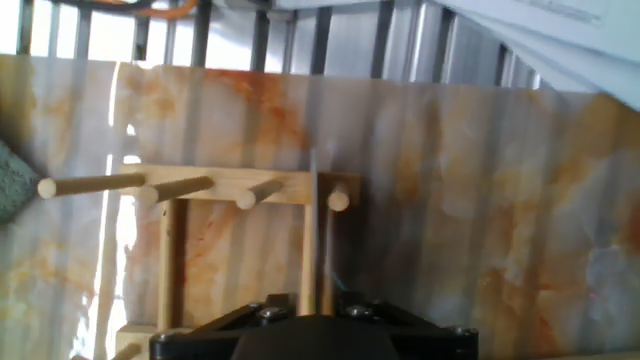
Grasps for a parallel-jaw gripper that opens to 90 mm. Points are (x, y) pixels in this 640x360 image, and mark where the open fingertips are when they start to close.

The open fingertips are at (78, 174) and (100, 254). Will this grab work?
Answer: No

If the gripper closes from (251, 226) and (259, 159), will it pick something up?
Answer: Yes

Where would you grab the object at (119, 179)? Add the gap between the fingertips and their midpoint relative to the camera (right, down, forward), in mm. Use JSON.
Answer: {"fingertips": [[191, 220], [192, 158]], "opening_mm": 32, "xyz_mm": [-67, 7, 232]}

